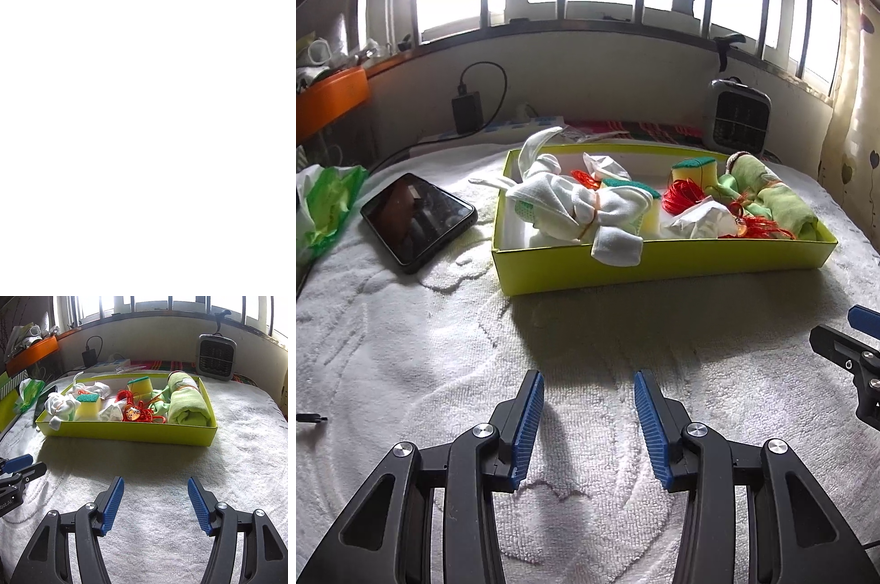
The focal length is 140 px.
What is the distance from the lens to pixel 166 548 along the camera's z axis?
0.090 m

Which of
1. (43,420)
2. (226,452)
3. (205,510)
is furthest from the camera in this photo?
(43,420)

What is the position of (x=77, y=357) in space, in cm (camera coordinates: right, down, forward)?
(-32.7, -39.4, 51.2)

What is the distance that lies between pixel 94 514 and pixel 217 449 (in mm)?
155

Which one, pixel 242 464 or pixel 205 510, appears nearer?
pixel 205 510

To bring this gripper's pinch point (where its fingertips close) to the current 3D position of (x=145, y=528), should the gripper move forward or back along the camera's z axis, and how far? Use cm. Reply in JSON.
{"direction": "back", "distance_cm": 2.1}

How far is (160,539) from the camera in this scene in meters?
0.097

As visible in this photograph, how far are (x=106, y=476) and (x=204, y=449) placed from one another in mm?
123

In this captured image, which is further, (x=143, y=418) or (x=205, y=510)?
(x=143, y=418)

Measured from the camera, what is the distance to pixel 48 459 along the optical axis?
17.2 centimetres

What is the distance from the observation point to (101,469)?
0.155m

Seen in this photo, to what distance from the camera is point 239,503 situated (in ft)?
0.345

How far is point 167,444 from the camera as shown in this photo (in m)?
0.168

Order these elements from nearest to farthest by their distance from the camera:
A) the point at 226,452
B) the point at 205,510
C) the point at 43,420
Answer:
the point at 205,510, the point at 226,452, the point at 43,420

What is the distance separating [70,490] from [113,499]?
0.280 ft

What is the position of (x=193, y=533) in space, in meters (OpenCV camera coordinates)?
(0.044, 0.085, 0.097)

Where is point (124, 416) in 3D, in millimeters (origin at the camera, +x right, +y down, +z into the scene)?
(-28, -33, 190)

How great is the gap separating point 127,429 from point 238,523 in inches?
5.53

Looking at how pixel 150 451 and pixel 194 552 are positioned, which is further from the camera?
pixel 150 451

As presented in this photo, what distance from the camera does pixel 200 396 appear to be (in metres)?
0.163

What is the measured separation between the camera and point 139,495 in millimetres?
130

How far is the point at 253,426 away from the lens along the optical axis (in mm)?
182

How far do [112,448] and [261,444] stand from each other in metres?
0.220

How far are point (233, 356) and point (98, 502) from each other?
1.349 ft

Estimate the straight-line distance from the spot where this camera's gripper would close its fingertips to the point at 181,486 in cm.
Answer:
2.8

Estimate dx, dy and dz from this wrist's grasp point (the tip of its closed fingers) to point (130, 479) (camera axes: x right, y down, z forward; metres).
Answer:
(-0.026, 0.002, 0.016)

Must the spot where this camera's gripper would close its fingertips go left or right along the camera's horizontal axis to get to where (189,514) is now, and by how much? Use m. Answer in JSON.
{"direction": "right", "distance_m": 0.031}
